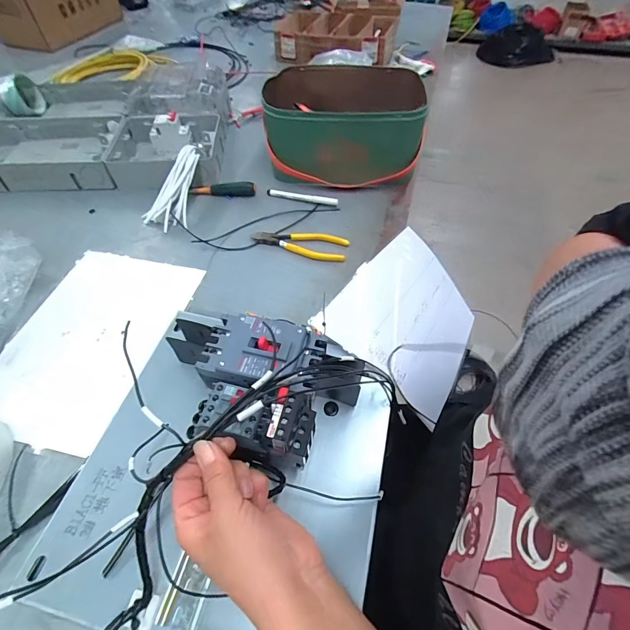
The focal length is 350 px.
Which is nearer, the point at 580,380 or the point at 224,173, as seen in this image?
the point at 580,380

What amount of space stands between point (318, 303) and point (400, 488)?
0.265 meters

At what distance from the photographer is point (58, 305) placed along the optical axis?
0.515 m

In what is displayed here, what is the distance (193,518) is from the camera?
25.3cm

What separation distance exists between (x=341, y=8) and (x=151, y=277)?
3.525ft

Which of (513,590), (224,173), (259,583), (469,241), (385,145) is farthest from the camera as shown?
(469,241)

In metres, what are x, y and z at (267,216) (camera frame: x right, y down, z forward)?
(-0.088, -0.181, 0.646)

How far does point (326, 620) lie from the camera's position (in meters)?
0.213

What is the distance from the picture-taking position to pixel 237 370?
36.7cm

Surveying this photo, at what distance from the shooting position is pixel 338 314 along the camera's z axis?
478 millimetres

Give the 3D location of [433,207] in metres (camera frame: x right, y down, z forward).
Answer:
(0.546, -0.494, 1.615)

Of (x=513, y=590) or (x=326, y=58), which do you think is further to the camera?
(x=326, y=58)

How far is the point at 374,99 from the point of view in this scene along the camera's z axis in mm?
776

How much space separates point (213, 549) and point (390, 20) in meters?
1.404

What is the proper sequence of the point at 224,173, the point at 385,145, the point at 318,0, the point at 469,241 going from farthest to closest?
the point at 469,241 > the point at 318,0 > the point at 224,173 > the point at 385,145

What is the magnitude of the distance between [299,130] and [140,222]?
1.080ft

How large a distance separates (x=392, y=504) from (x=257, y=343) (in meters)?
0.229

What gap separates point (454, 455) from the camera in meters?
0.383

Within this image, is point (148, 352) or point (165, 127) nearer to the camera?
point (148, 352)

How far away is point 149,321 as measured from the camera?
0.503m

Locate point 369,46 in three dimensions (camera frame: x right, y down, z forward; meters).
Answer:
(0.148, -0.738, 0.963)

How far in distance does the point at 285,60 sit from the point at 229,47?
0.187 m

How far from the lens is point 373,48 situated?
0.968m
